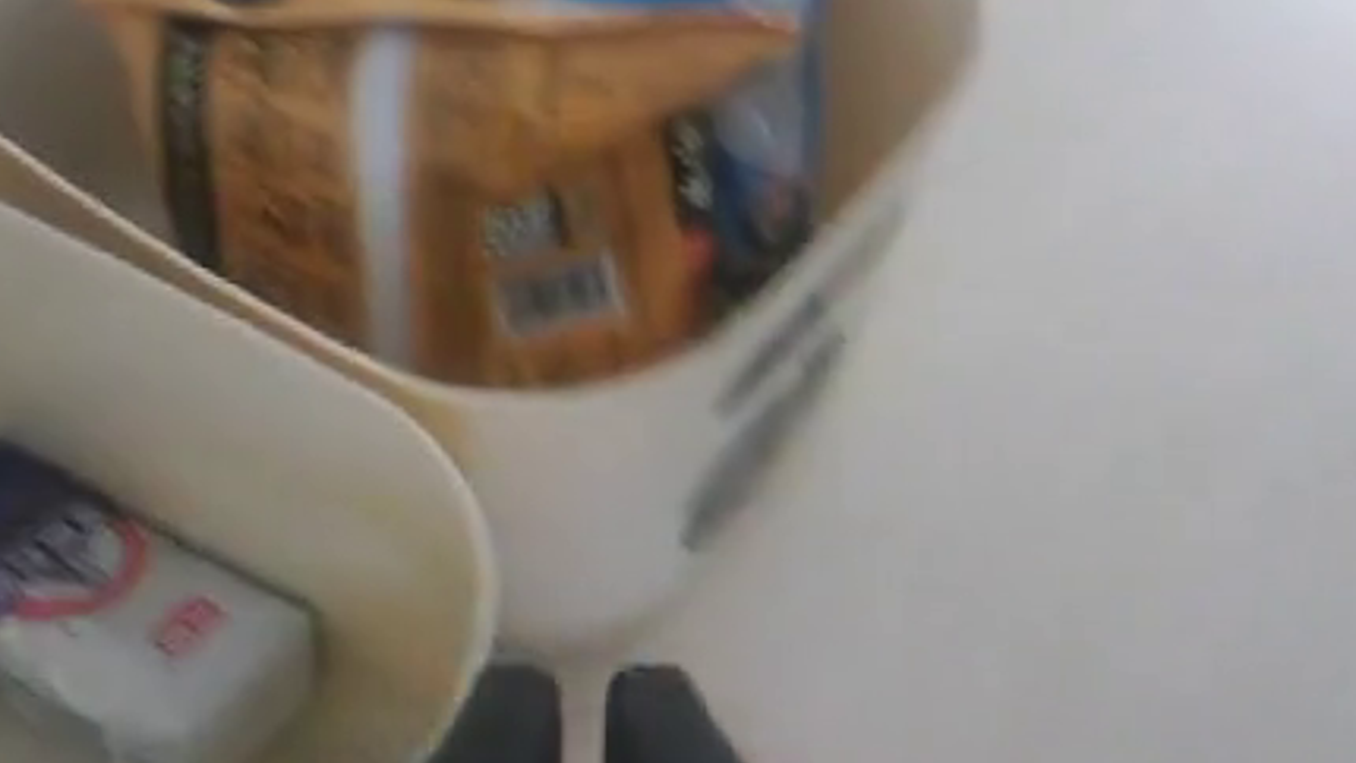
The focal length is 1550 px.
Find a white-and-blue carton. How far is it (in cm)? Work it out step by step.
Pixel: (89, 613)
Opposite edges: (24, 706), (145, 521)
Span in pixels = sqrt((145 - 24)**2 + (706 - 521)**2) = 221 px
Actual span ~ 5.1 cm
Depth = focal length * actual span / span in pixels = 1550 * 5.1 / 221 = 35.8 cm
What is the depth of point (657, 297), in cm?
37.7
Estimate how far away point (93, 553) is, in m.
0.376
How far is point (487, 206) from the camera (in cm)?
34.8
